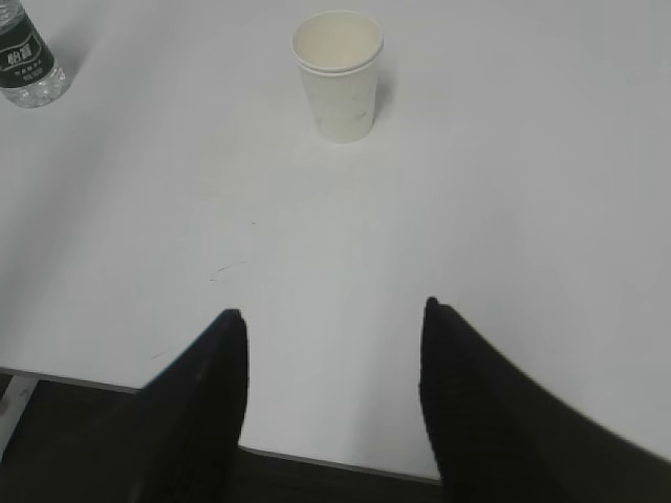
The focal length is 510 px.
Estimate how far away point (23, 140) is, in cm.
49.2
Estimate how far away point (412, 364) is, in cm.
34.3
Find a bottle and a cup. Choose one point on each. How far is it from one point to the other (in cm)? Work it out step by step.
Bottle: pixel (34, 79), depth ≈ 48.4 cm
Cup: pixel (337, 46), depth ≈ 42.8 cm
Difference in the image plane ≈ 28.3 cm
Depth difference = 48.4 − 42.8 = 5.6 cm
Total distance = √(difference in the image plane² + depth difference²) = √(28.3² + 5.6²) = 28.8 cm
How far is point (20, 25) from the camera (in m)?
0.449
